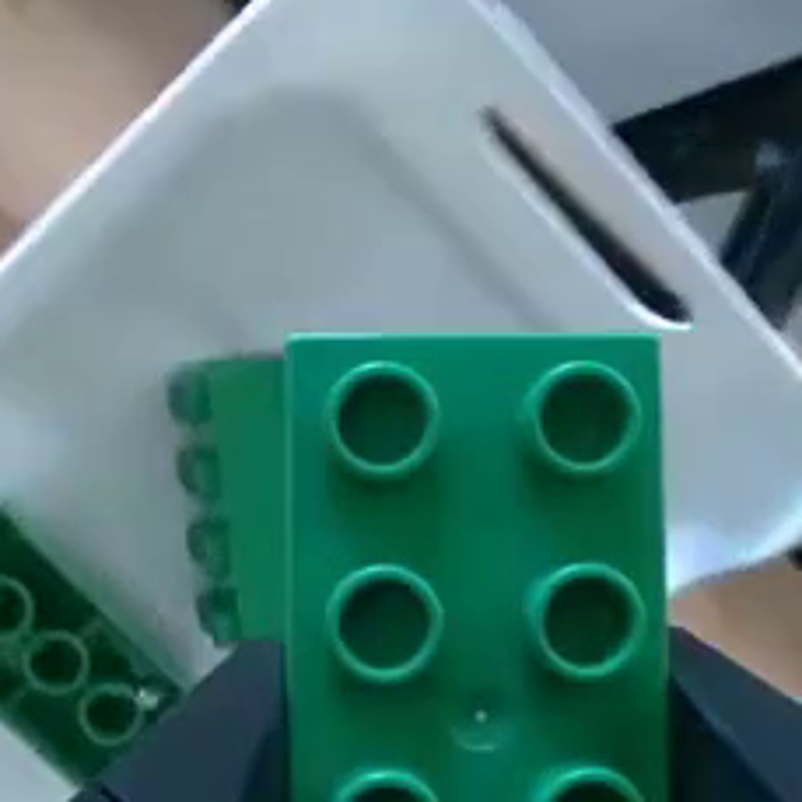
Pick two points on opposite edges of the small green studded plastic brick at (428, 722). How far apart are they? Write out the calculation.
True size ≈ 2.9 cm
Edge pixels: (292, 724), (667, 720)
Size in pixels = √((667 − 292)² + (724 − 720)²) = 375 px
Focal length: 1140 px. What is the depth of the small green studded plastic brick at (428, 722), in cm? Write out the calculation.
Distance = focal length × true size / size in pixels = 1140 × 2.9 / 375 = 8.8 cm
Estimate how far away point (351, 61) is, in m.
0.23
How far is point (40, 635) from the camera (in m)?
0.24
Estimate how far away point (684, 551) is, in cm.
24.3
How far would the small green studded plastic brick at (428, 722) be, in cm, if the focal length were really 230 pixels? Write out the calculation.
Distance = focal length × true size / size in pixels = 230 × 2.9 / 375 = 1.8 cm
